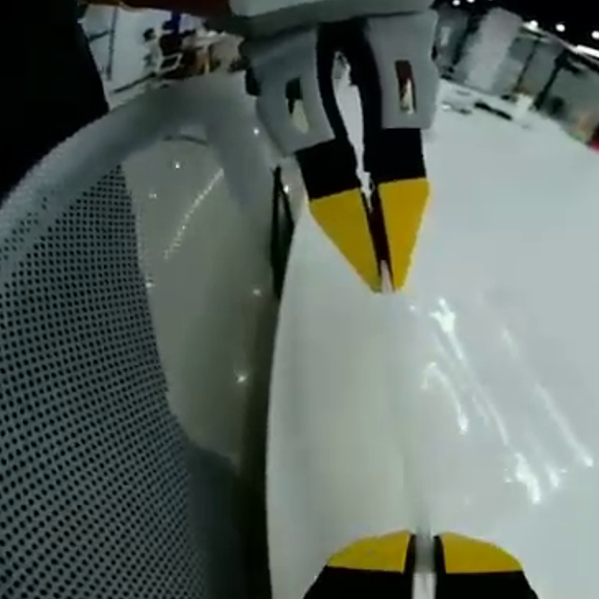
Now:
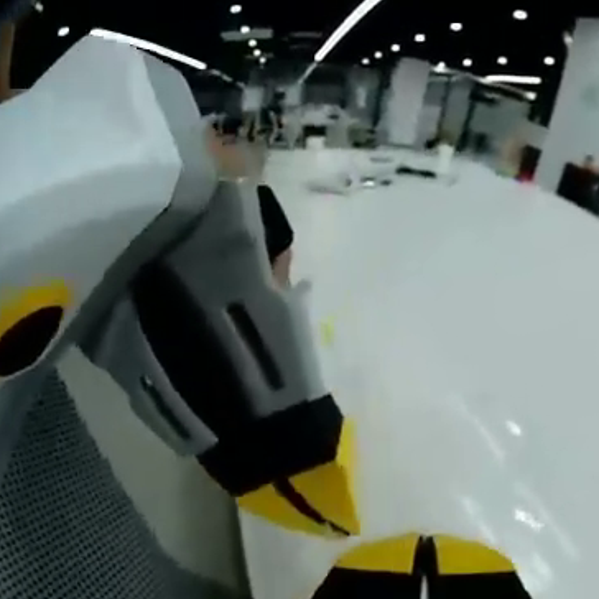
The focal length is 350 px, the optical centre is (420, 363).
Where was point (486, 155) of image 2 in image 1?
[561, 119]
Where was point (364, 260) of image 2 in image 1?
[435, 167]
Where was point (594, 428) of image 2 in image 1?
out of view
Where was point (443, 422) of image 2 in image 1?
[492, 317]
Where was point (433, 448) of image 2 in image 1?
[479, 336]
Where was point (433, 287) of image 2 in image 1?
[498, 206]
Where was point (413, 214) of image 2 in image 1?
[487, 144]
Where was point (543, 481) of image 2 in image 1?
[576, 399]
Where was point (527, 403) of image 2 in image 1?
[571, 327]
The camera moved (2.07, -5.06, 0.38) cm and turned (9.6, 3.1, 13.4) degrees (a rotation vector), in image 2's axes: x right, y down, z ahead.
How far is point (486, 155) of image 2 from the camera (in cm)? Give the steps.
In image 1: (561, 119)
Lens distortion: too large to triangulate
Estimated depth ≈ 425.7 cm
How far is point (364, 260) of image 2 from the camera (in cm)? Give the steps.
In image 1: (435, 167)
Lens distortion: too large to triangulate
Estimated depth ≈ 48.1 cm
